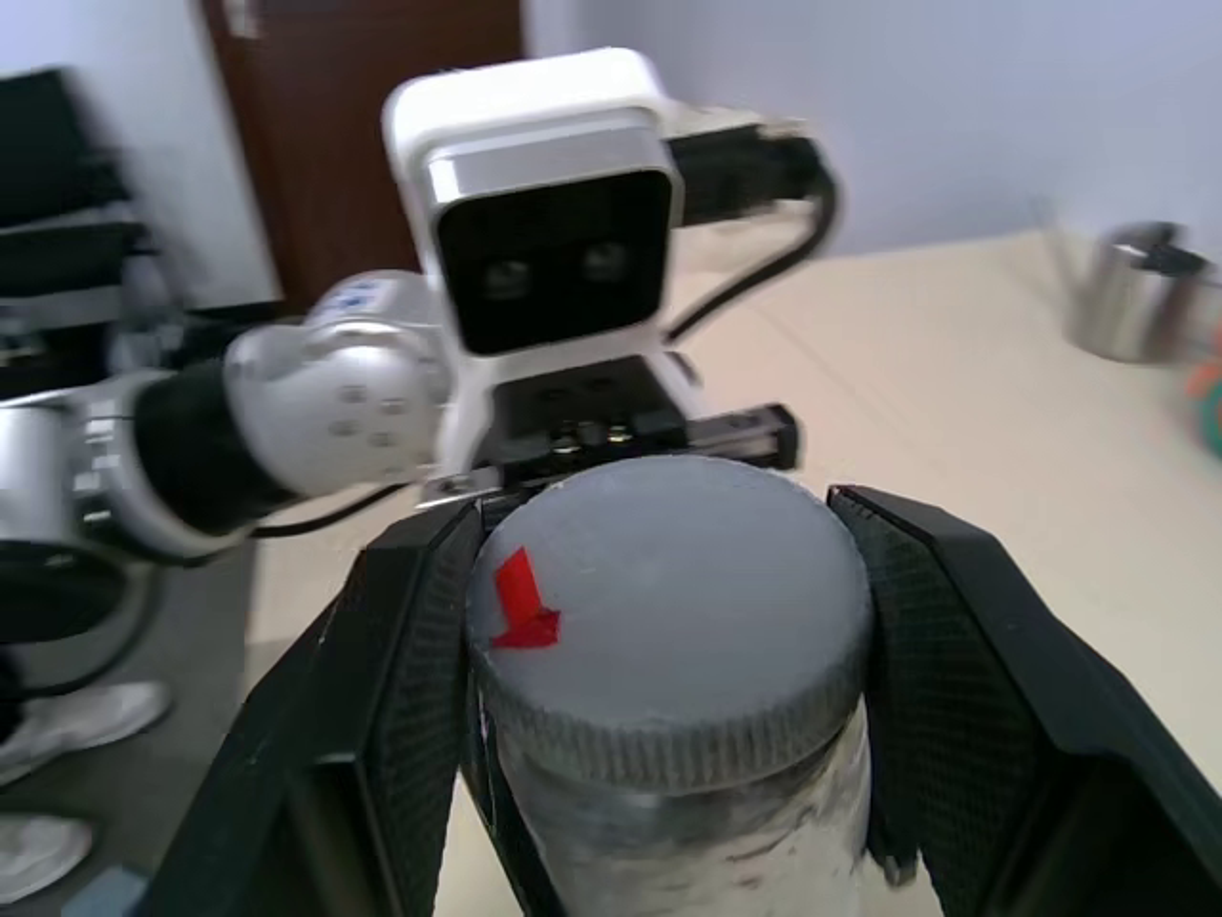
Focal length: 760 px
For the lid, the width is 0.044 m.
